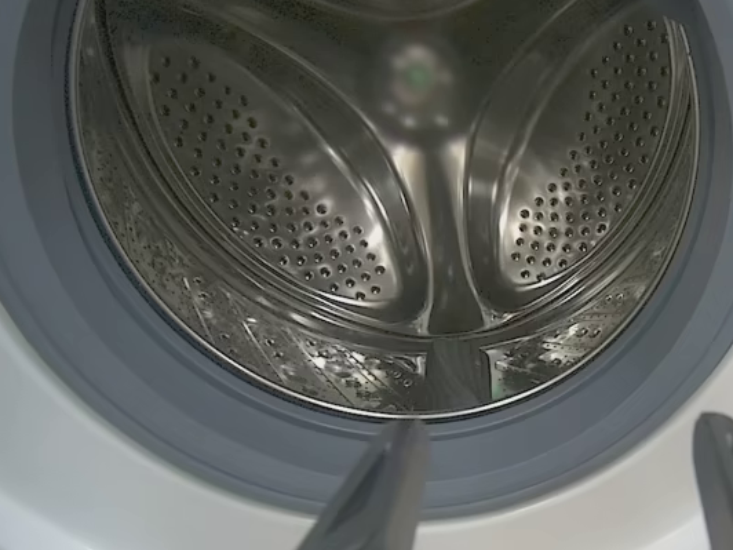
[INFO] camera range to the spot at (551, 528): 0.34m
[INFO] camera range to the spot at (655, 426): 0.31m
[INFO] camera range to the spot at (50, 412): 0.35m
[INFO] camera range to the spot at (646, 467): 0.32m
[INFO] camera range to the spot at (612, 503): 0.33m
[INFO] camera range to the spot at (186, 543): 0.37m
